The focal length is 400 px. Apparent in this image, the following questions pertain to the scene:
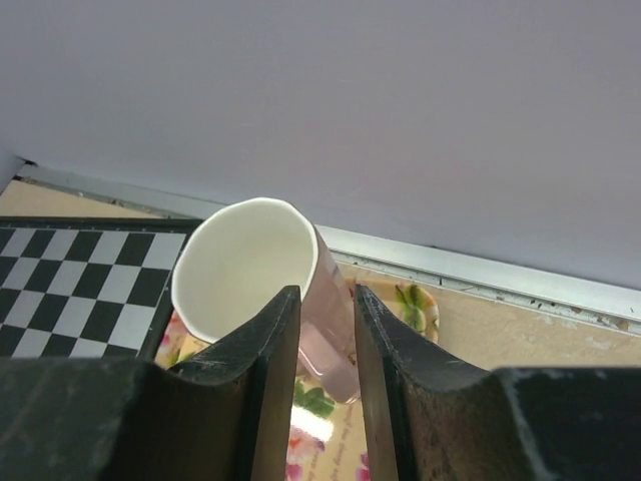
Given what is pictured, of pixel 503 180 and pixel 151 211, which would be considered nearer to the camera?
pixel 503 180

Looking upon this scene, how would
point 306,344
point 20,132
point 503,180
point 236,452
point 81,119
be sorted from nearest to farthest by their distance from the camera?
point 236,452 < point 306,344 < point 503,180 < point 81,119 < point 20,132

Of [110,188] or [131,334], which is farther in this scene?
[110,188]

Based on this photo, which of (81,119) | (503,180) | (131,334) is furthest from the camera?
(81,119)

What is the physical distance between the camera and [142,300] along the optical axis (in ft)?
1.110

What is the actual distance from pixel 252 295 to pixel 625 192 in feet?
0.645

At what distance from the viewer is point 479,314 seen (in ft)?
0.869

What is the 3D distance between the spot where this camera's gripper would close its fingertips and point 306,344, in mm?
42

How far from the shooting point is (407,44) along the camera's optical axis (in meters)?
0.167

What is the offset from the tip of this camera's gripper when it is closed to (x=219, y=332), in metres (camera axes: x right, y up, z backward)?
(-0.052, -0.024, -0.045)

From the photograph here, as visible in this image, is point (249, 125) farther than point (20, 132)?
No

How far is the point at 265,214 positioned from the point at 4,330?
1.107 feet

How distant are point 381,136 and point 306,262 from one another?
85 mm

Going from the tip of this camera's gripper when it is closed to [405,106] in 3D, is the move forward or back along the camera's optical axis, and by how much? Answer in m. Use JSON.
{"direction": "forward", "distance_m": 0.049}

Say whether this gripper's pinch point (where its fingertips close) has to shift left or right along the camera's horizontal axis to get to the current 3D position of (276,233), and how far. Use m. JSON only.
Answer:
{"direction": "left", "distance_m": 0.027}

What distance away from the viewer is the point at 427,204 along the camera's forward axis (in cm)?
27.0

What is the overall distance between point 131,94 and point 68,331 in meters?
0.215

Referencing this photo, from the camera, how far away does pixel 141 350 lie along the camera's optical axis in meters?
0.314

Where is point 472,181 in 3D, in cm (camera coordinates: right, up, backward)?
(8.4, 3.8, -23.0)

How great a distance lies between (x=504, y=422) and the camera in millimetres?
31

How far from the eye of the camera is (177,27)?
212mm

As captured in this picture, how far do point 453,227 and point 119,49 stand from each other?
0.831ft

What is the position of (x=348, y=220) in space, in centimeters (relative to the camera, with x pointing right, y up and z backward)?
(1.7, 2.2, -33.7)

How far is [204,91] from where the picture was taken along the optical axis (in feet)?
0.839

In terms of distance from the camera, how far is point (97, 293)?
36.0 cm

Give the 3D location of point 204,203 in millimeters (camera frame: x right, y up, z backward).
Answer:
(-130, 45, -415)

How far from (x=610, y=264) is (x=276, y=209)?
8.23 inches
